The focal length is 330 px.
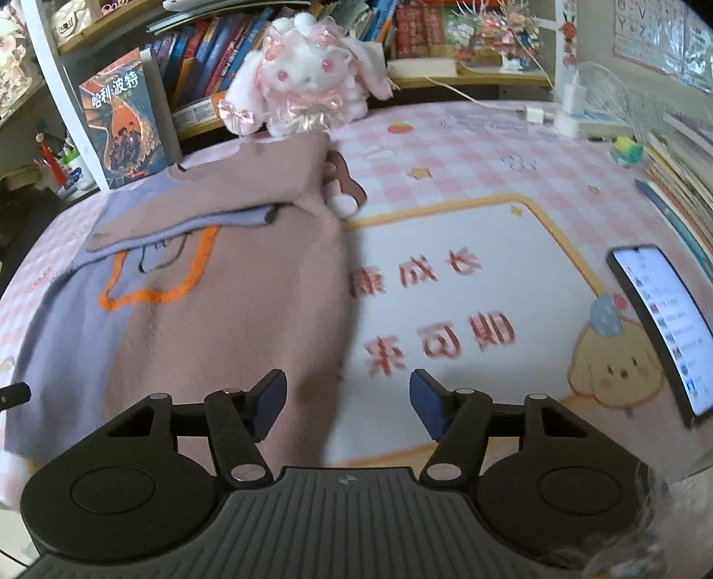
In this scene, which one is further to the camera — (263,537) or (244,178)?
(244,178)

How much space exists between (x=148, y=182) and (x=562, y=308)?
537 mm

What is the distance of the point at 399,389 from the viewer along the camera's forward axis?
0.181 meters

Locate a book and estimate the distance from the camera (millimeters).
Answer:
(122, 120), 414 millimeters

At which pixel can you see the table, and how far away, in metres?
(468, 214), 0.272 metres

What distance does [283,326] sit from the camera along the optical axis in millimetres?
215

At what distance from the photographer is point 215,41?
0.431 metres

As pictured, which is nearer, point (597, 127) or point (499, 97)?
point (597, 127)

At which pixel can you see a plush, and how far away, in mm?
[307, 80], 372 mm

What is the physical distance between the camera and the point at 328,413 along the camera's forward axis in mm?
176

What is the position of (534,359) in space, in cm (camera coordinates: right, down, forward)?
(11.5, 3.8, 17.5)

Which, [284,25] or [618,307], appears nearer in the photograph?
[618,307]

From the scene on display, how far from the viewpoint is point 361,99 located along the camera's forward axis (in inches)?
16.86

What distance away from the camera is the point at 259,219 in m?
0.294

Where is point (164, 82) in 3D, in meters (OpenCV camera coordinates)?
(-0.337, -0.400, 0.459)

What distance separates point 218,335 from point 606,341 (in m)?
0.266

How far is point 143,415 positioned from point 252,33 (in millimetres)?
612

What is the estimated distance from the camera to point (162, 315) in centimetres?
23.9

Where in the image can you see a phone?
(664, 325)

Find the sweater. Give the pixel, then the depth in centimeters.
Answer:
(200, 312), 23.4 centimeters

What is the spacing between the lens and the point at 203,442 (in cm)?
15.5

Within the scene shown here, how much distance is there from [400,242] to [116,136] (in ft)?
1.751
